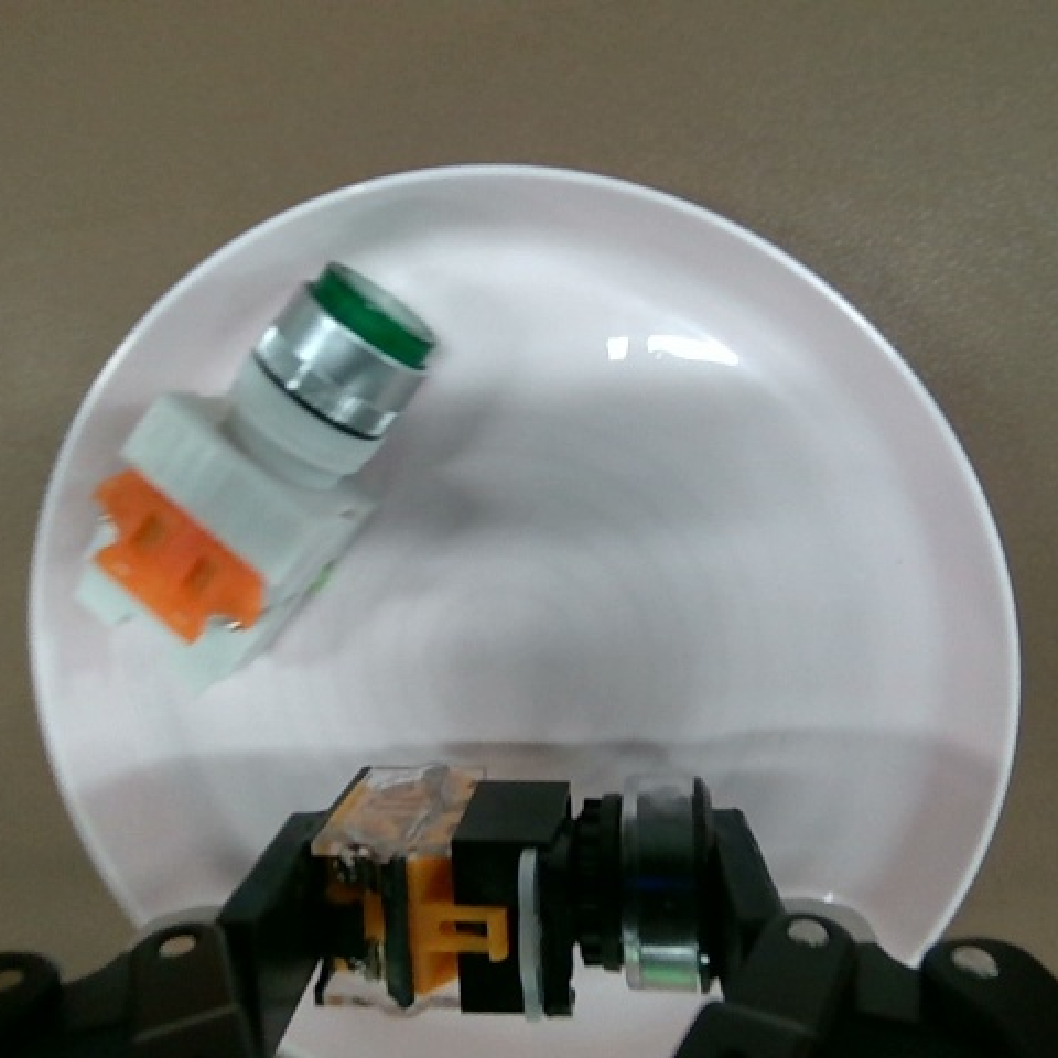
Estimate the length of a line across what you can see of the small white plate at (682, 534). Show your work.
True span ≈ 17.5 cm
Opposite edges: (41, 530), (1005, 577)
Span in the image = √((1005 − 41)² + (577 − 530)²) = 965 px
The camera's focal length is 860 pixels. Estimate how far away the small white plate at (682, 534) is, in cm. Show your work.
Depth = focal length × true span / span in the image = 860 × 17.5 / 965 = 15.6 cm
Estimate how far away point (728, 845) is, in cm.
13.9
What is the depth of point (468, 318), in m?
0.158
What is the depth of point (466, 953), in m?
0.133
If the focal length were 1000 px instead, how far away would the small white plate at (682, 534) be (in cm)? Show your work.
Depth = focal length × true span / span in the image = 1000 × 17.5 / 965 = 18.1 cm
